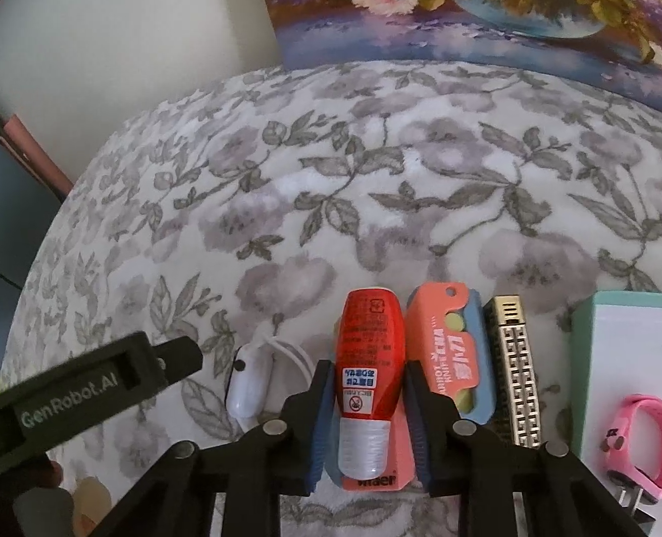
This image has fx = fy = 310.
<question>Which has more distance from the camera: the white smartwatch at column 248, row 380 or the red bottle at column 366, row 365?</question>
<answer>The white smartwatch</answer>
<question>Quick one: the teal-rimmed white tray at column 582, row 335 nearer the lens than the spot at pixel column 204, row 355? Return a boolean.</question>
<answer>True</answer>
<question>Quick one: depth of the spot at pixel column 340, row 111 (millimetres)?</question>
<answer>Roughly 273 millimetres</answer>
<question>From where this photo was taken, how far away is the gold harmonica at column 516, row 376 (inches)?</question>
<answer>Roughly 4.5 inches</answer>
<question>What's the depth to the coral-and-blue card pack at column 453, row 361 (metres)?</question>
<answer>Roughly 0.121 metres</answer>
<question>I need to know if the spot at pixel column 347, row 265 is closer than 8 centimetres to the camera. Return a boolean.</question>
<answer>False</answer>
